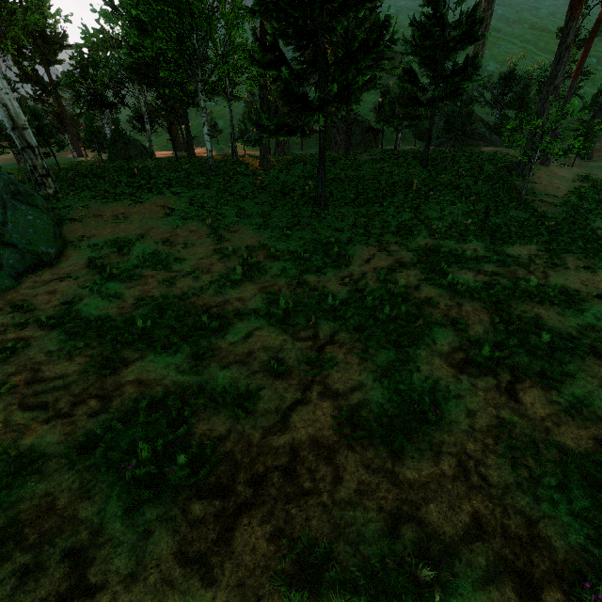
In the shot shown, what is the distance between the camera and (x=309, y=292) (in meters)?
10.6

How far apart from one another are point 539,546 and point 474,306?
6.37 m

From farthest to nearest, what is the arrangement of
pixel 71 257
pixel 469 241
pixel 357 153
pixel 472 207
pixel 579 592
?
pixel 357 153, pixel 472 207, pixel 469 241, pixel 71 257, pixel 579 592

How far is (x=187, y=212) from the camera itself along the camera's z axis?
1600 centimetres

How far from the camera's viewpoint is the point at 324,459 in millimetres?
5254

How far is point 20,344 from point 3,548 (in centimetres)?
548

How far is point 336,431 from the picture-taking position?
18.6ft

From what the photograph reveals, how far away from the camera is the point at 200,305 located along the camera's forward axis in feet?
32.8

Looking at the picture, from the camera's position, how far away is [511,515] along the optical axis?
14.5 feet

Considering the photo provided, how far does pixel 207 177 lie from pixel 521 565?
2087cm

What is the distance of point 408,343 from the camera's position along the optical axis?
25.5 ft

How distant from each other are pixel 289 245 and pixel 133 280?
6658mm

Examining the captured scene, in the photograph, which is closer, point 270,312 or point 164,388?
point 164,388

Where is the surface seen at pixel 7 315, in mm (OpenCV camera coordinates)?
(-9164, 456, 9414)

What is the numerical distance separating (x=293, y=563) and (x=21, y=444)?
515cm

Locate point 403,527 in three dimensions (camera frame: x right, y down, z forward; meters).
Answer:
(1.49, 3.27, 4.36)

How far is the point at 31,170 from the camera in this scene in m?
15.4

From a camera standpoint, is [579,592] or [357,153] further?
[357,153]

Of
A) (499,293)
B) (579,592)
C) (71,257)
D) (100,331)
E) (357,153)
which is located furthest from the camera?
(357,153)

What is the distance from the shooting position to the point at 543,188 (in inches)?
827

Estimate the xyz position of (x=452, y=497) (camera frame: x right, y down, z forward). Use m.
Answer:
(2.35, 3.04, 4.66)

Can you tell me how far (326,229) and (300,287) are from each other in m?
5.48

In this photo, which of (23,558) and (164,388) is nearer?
(23,558)
